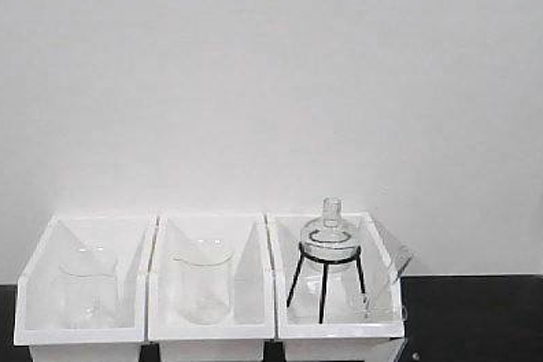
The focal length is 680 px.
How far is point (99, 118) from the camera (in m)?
0.934
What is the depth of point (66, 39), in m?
0.894
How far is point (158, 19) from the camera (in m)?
0.887
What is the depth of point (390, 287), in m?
0.837
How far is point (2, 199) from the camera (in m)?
0.982
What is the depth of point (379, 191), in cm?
99.4
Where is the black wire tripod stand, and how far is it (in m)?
(324, 276), 1.018 m
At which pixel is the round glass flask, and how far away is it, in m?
(332, 236), 0.894 m
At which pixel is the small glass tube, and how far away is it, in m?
(394, 277), 0.837 m
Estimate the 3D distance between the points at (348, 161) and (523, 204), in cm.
28.3
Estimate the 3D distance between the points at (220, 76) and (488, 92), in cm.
37.8
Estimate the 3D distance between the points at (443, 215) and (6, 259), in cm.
66.4
